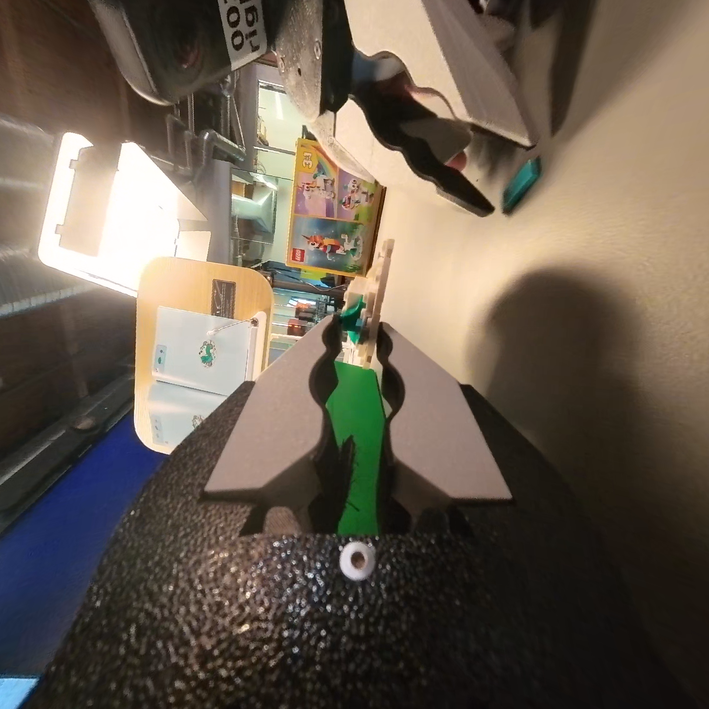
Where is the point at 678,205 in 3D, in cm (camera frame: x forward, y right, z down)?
(6.5, 7.1, -3.3)

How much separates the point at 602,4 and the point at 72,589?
5.318ft

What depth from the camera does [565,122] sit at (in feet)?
0.33

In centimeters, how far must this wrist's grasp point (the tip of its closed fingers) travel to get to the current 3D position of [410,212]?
19.0

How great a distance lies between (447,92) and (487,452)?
0.12 meters

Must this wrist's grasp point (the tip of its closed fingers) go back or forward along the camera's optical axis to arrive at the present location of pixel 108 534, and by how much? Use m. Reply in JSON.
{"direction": "forward", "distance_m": 1.000}

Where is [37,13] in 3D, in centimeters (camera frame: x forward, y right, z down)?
(227.4, -242.4, -261.0)

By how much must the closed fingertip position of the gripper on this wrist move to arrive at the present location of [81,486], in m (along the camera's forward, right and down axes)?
(1.147, -1.193, 0.593)

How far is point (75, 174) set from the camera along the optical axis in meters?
0.44

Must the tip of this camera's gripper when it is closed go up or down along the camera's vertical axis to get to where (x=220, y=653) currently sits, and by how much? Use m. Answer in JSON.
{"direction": "down", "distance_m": 0.056}

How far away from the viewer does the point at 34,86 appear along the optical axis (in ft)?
7.48

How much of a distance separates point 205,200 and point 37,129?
2.59 metres

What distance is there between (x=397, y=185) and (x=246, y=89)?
6421 millimetres

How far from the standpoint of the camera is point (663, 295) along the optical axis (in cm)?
6.5

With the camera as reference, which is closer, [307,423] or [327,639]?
[327,639]

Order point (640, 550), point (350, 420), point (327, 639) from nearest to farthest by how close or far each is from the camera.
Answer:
point (327, 639) < point (640, 550) < point (350, 420)

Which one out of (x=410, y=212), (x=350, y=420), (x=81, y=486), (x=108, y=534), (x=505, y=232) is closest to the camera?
(x=505, y=232)

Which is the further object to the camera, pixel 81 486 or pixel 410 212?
pixel 81 486

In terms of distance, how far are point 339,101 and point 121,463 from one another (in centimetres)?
182.5

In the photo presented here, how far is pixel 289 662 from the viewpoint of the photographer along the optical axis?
4.0 cm

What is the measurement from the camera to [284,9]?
0.486ft

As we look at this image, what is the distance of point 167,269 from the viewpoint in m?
0.47

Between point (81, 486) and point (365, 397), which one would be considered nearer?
point (365, 397)

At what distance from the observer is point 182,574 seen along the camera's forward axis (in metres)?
0.05

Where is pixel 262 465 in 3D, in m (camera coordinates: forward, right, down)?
(0.069, -0.021, 0.026)

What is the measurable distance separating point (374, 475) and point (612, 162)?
0.647ft

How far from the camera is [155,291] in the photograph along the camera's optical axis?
1.589 ft
